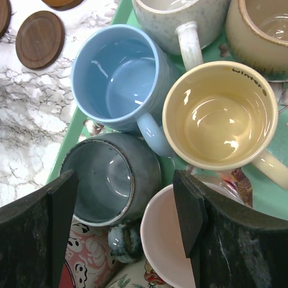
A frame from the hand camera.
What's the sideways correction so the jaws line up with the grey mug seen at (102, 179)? Left: 1.3 inches.
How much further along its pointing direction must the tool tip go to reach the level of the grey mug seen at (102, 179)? 2.8 inches.
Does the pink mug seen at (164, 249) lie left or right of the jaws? Right.
